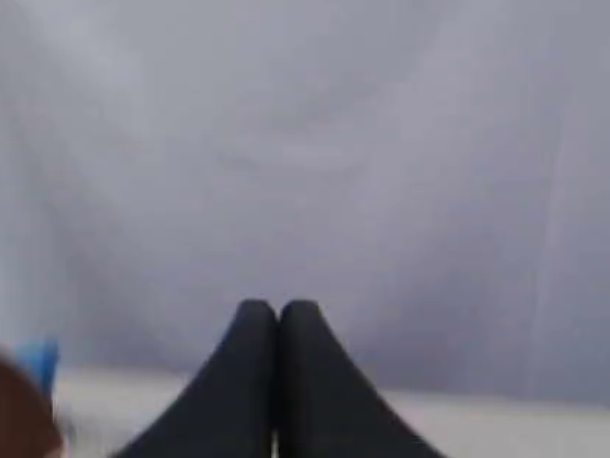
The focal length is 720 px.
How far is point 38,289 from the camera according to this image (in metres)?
0.840

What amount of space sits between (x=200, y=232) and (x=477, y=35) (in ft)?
1.195

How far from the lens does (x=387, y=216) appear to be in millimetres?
801

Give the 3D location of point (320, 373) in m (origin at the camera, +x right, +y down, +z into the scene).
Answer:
(0.002, 0.018, 0.093)

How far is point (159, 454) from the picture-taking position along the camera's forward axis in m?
0.072

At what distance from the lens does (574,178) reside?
2.534ft

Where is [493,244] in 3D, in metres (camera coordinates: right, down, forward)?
(0.202, 0.016, 0.801)

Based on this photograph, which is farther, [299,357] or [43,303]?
[43,303]

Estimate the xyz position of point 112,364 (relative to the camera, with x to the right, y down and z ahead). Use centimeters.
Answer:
(-23.0, 16.1, 86.5)

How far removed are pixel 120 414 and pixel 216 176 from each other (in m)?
0.269

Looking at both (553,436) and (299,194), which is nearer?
(553,436)

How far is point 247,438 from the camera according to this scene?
77mm

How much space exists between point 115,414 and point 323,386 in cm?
62.8

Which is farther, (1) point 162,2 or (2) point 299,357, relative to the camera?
(1) point 162,2

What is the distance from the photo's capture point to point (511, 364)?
2.769 feet

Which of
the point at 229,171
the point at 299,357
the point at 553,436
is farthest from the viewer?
the point at 229,171

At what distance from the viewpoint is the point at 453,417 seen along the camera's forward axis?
2.210 ft

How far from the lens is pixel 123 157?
2.602 ft

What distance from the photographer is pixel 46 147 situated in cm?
79.3

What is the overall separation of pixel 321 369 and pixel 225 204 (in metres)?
0.720

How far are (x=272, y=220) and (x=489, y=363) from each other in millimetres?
292

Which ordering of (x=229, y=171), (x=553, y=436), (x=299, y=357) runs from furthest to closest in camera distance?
(x=229, y=171) > (x=553, y=436) > (x=299, y=357)

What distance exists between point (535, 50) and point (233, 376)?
0.715 metres
